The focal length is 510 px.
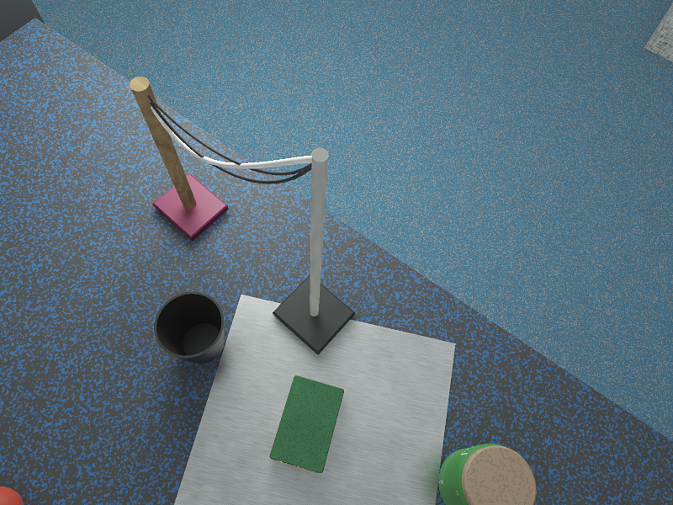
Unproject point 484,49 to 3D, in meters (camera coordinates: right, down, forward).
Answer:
(0.543, -0.743, 1.870)

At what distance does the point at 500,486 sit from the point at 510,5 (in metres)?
1.920

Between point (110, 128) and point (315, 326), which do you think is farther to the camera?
point (110, 128)

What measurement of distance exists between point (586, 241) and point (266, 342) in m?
1.207

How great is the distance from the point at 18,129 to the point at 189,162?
0.298 meters

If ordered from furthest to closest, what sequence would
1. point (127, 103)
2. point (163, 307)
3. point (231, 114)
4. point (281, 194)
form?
1. point (231, 114)
2. point (127, 103)
3. point (281, 194)
4. point (163, 307)

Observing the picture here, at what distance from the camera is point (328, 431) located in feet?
2.192

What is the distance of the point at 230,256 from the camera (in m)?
0.791

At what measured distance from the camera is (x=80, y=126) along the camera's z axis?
2.871ft

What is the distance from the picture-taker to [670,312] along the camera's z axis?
1479mm

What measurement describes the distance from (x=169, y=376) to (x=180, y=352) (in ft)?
0.144

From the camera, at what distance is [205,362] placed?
710 millimetres

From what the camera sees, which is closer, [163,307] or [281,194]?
[163,307]

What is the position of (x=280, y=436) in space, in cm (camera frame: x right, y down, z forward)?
(-7.2, 23.8, 66.3)

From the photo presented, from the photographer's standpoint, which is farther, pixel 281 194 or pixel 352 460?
pixel 281 194

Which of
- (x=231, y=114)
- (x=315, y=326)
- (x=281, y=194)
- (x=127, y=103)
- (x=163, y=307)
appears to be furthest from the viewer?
(x=231, y=114)

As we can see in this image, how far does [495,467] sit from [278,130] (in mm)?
1323

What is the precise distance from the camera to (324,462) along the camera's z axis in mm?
652

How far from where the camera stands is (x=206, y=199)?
2.662ft

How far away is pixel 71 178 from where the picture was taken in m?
0.832

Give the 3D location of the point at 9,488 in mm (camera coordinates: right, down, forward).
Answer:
(-397, 286, 620)

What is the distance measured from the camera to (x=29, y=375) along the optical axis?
0.702 meters

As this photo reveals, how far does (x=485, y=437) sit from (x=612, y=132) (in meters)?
1.437
